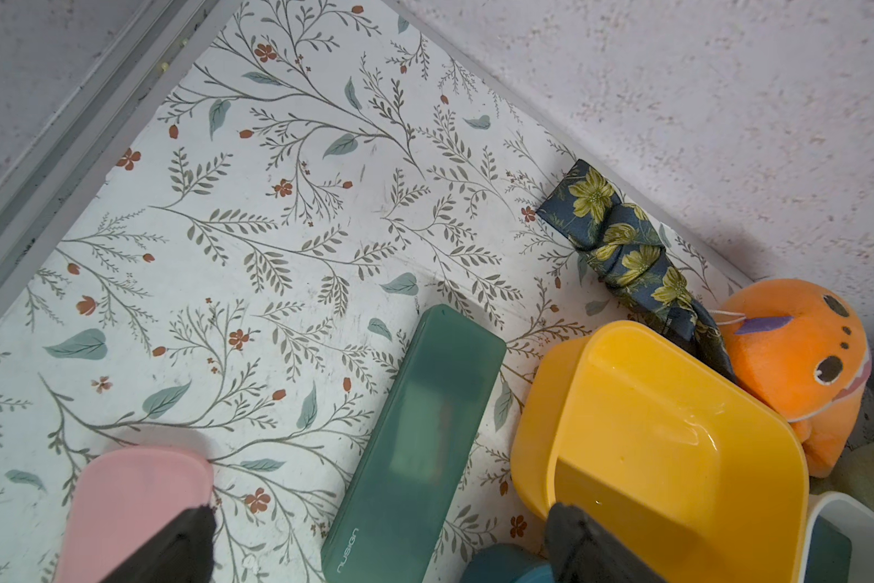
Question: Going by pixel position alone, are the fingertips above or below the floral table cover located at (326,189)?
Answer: below

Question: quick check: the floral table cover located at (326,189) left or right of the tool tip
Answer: left

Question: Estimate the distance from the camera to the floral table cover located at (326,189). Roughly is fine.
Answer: 295 mm

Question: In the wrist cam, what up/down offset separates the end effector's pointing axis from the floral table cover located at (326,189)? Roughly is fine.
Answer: 41 mm up

